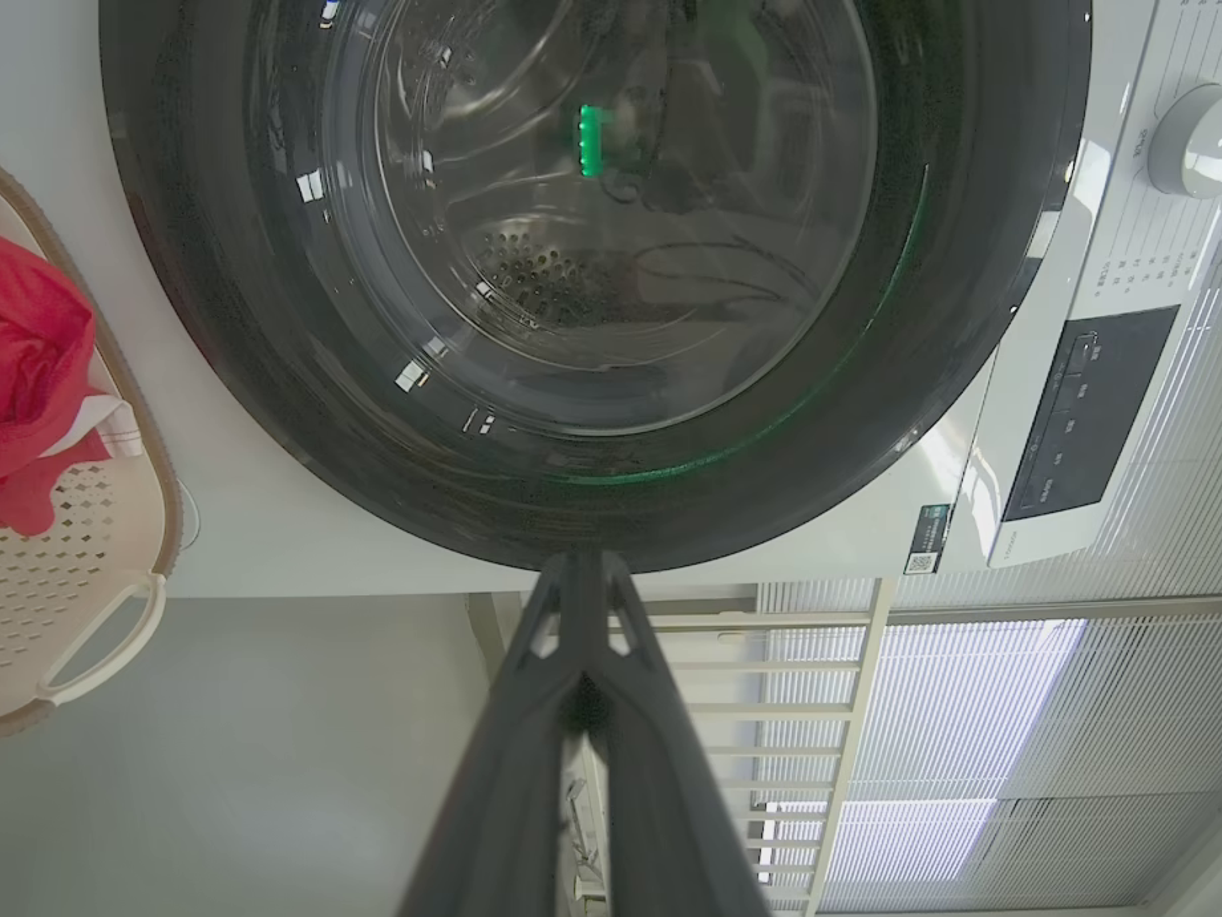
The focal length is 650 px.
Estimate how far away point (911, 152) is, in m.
0.318
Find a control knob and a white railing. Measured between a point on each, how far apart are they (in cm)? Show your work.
Control knob: pixel (1200, 134), depth ≈ 31.5 cm
White railing: pixel (777, 713), depth ≈ 176.6 cm
Gap across the image ≈ 88.3 cm
Depth gap = 176.6 - 31.5 = 145.1 cm
Straight-line distance = √(gap across the image² + depth gap²) = √(88.3² + 145.1²) = 169.9 cm
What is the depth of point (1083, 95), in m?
0.279
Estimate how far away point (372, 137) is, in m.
0.371
